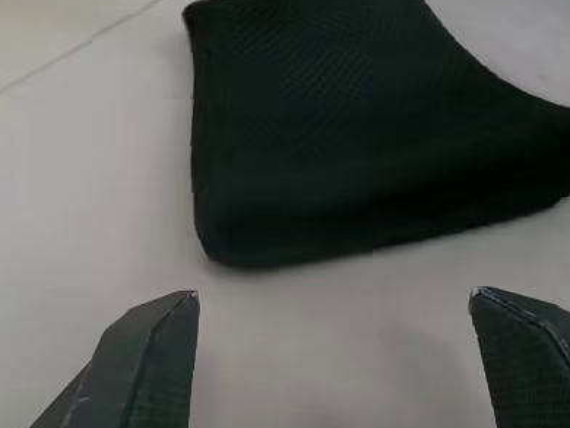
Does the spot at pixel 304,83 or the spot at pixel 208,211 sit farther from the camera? the spot at pixel 304,83
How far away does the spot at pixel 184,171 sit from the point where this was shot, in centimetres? about 17.4cm
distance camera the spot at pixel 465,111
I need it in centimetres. about 15.6cm
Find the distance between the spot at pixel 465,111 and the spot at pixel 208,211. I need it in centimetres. about 7.3cm
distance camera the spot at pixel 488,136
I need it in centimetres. about 14.5cm
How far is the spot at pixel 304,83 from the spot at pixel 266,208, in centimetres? about 5.7cm
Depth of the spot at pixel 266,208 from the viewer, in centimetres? about 14.1cm
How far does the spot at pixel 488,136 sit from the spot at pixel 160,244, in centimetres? about 8.7cm
